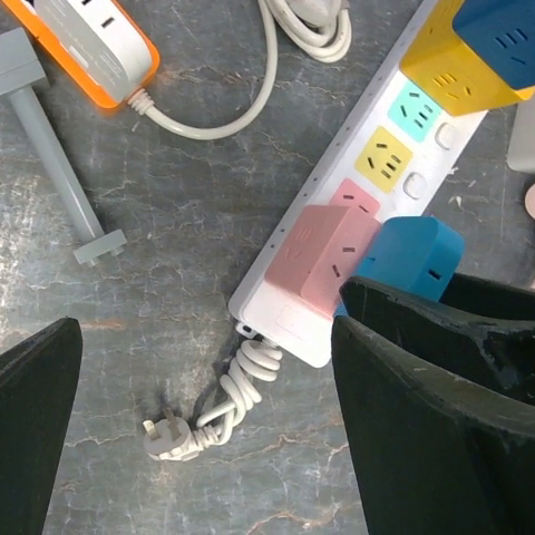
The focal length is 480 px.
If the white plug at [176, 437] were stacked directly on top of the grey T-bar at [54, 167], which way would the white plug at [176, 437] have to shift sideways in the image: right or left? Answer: Left.
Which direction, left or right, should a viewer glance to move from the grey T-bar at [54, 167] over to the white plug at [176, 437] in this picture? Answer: Right.
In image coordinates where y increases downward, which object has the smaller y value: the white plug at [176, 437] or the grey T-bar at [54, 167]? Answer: The grey T-bar.
